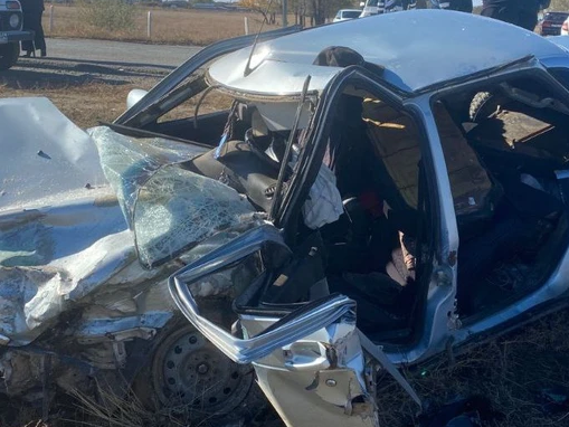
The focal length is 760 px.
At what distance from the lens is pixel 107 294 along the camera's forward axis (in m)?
2.66

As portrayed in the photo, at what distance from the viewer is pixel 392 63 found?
3.08 metres

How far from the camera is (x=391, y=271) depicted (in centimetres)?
331

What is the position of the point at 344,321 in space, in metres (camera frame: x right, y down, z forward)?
(0.18, 0.32, 2.25)

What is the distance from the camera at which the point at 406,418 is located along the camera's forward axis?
3.04 meters

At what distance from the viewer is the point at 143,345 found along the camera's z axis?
279 centimetres

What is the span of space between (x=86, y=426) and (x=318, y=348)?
1238mm

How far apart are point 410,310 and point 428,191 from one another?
0.50 metres

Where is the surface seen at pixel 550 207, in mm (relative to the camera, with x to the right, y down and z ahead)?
(1261, -29, 3498)

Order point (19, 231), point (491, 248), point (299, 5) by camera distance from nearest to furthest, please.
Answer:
point (19, 231)
point (491, 248)
point (299, 5)

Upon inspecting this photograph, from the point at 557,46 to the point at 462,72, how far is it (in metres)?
0.87

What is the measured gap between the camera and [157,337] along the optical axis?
2.77m

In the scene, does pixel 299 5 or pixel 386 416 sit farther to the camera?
pixel 299 5

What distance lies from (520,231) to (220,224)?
60.4 inches

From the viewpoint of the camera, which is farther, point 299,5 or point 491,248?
point 299,5

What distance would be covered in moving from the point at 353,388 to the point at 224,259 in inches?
24.2

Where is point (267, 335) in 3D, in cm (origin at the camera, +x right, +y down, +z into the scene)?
(-5, 35, 220)

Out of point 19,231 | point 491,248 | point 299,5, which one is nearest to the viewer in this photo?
point 19,231

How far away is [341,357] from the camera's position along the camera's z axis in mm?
2231

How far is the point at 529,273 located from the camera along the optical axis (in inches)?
134

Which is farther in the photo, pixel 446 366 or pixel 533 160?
pixel 533 160

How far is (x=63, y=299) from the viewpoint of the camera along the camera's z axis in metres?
2.58

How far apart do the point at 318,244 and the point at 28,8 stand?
10853mm
